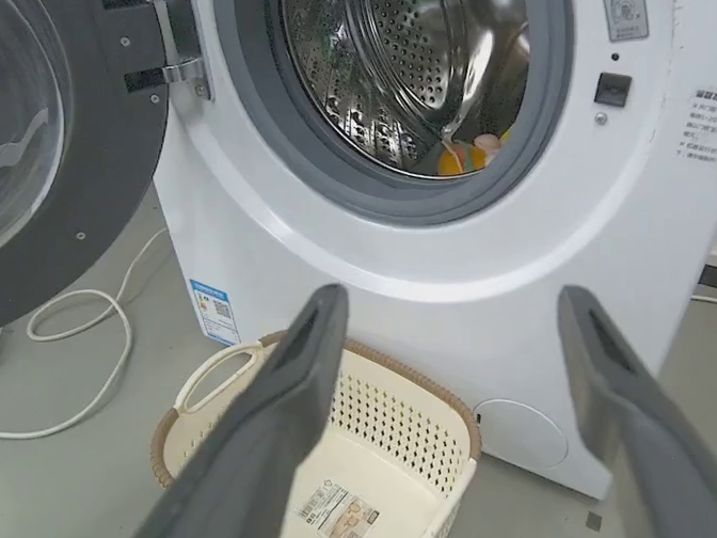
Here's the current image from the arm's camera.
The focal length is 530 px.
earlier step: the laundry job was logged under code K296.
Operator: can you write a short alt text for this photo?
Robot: a gripper reaches toward an open front-loading machine with a colourful item inside its metal drum.
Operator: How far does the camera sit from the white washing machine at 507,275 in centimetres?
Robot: 48.0 cm.
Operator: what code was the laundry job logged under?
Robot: the laundry job was logged under code K296.
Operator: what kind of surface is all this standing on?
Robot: it's all standing on a plain grey floor.
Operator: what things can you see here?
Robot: i can see a white washing machine with its door open, a cream basket, a white cable, something colourful in the drum and two gripper fingers.
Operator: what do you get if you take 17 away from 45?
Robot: taking 17 away from 45 leaves 28.
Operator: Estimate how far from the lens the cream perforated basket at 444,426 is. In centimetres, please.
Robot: 57.1 cm.
